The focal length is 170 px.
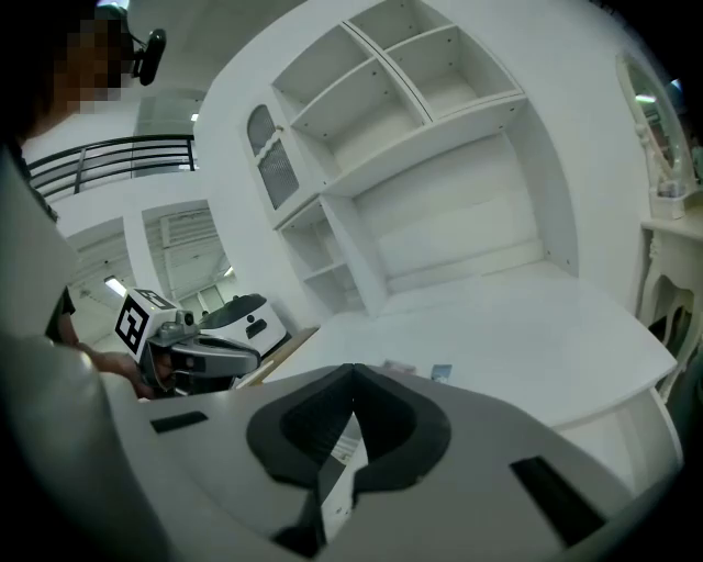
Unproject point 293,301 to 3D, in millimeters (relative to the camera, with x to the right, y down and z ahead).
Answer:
(-443, 151, 1221)

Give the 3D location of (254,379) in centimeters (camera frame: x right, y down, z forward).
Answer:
(-48.8, 48.8, 68.9)

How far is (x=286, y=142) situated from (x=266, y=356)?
1.20m

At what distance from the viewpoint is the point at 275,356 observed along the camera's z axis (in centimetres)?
88.2

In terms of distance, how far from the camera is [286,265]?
1.12 meters

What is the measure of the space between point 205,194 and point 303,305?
1.87 m

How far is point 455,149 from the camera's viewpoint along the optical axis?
46.5cm

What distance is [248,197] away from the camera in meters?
1.09

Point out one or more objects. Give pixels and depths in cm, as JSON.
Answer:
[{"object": "small blue tube", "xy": [442, 372], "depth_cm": 27.7}, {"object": "small pinkish-brown palette", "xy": [398, 366], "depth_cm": 34.2}]

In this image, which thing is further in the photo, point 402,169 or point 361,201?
point 361,201

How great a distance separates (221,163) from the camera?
44.70 inches

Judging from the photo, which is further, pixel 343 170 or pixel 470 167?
pixel 343 170

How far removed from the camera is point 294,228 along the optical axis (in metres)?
0.75

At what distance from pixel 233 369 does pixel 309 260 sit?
2.199 feet

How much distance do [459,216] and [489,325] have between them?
1.415ft

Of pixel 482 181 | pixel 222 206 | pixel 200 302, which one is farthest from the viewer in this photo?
pixel 200 302

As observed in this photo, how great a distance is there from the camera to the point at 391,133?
0.54 m

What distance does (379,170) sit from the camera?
0.52 metres
